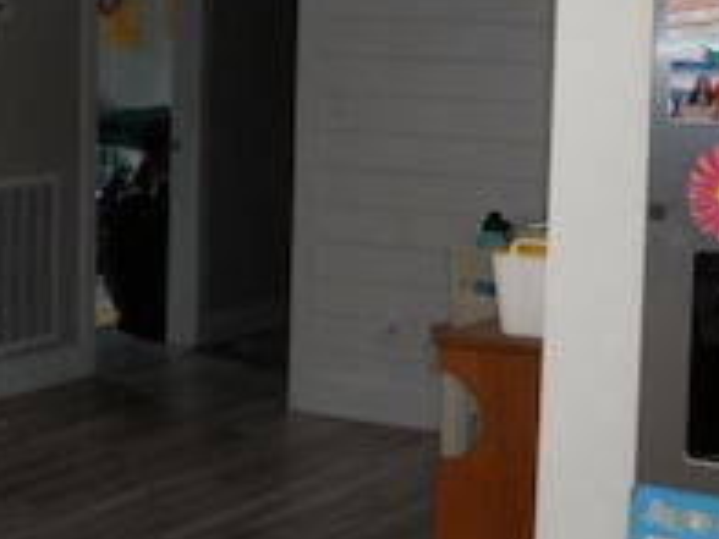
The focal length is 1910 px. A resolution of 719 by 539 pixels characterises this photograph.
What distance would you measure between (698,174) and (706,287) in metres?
0.17

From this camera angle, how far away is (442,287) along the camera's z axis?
22.2ft

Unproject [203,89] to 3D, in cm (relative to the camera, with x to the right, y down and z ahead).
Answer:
(-67, -78, 825)

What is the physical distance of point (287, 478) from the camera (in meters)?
6.16

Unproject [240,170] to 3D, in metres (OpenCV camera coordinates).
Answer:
(-0.53, -0.44, 8.56)

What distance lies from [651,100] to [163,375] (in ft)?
16.5

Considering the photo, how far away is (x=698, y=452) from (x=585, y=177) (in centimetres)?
47

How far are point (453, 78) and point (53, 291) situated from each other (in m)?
1.87

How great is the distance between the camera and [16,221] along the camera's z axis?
7249mm

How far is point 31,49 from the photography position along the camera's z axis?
23.8 feet

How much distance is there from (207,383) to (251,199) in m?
1.32

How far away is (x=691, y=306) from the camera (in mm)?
2860

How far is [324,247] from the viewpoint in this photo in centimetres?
695

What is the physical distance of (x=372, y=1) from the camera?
6763mm

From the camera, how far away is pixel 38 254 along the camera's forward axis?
24.2 ft

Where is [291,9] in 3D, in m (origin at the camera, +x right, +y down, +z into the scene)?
(-0.32, -1.22, 8.90)

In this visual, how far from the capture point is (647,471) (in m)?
2.93
